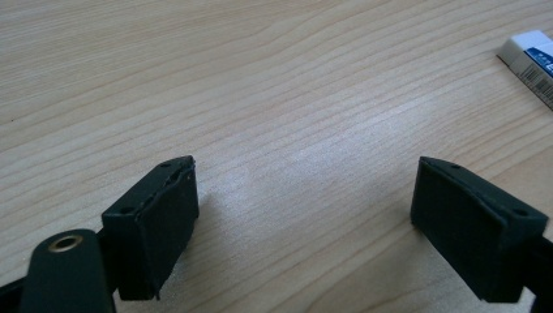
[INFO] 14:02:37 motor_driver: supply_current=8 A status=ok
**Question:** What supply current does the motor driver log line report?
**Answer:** The log line reports a supply current of 8 A.

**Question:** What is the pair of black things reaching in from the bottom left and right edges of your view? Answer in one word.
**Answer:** Gripper

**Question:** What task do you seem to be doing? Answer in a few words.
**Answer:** Unclear; the gripper is open and empty

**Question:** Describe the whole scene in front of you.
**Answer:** Two black gripper fingers are held apart over a pale surface with a wood grain pattern. A small white and blue item with barcode-like markings is partly visible at the upper right edge. Nothing is between the fingers.

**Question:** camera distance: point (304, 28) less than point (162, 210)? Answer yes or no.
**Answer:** No.

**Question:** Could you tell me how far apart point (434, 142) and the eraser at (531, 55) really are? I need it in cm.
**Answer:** 6.3

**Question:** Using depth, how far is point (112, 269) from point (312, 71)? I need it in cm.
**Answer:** 11.4

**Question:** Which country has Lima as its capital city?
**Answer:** Lima is the capital city of Peru.

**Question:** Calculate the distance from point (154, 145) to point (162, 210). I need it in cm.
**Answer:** 5.8

